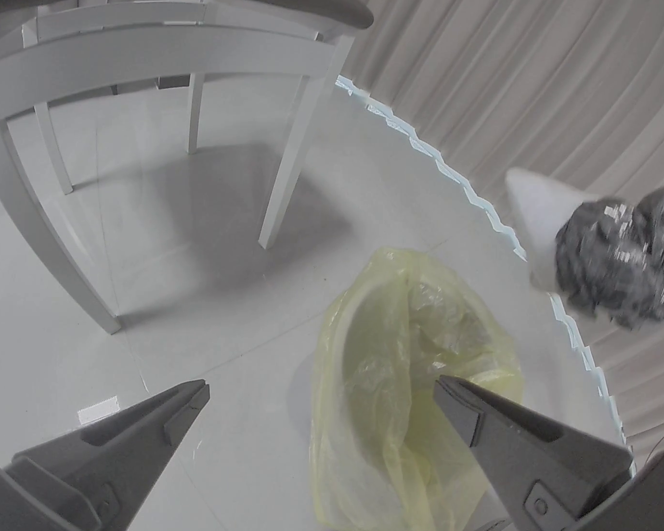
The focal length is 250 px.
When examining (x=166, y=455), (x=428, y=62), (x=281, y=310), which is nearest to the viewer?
(x=166, y=455)

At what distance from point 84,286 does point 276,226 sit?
0.333 meters

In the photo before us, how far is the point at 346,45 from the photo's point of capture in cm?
22.5

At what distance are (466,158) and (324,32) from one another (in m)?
1.281

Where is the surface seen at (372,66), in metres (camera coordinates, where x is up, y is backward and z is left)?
(1.279, -1.334, -0.281)

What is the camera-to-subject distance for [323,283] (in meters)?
0.530

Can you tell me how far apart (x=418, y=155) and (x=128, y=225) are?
1.298 m

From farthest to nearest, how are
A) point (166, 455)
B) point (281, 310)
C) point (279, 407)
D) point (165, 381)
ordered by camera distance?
point (281, 310), point (279, 407), point (165, 381), point (166, 455)

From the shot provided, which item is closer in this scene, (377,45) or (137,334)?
(137,334)

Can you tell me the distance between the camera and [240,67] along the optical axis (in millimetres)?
171

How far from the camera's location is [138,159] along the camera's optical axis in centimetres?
49.7

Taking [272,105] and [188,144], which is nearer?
[188,144]

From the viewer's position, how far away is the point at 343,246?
61.4 centimetres

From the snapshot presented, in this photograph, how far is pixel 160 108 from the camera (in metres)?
0.637

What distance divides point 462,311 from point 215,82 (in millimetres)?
1239

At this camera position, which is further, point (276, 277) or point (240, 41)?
point (276, 277)

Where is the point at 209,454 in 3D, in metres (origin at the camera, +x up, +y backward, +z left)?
(-0.276, -0.282, 0.172)

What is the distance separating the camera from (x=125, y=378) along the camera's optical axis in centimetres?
28.3

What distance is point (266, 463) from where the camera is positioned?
0.307m

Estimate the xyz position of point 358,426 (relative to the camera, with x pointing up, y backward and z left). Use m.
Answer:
(-0.120, -0.167, -0.021)

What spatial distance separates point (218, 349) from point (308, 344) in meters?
0.159

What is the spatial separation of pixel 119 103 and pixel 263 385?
0.988 metres

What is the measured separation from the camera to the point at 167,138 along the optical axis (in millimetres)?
576
